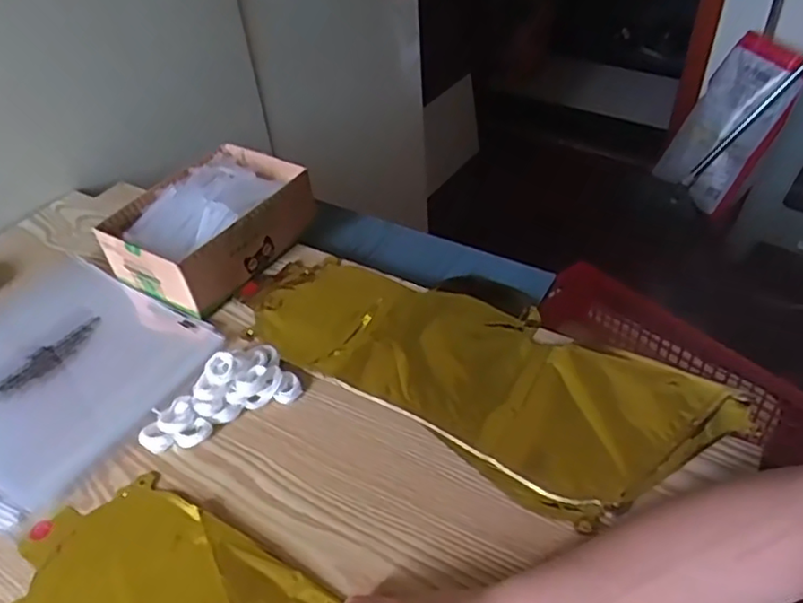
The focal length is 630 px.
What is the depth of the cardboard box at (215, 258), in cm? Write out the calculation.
Edges: (128, 285), (302, 166)
True size ≈ 21.5 cm
Size in the image = sqrt((302 - 128)^2 + (285 - 166)^2) = 211 px
Depth = focal length * true size / size in the image = 630 * 21.5 / 211 = 64.2 cm
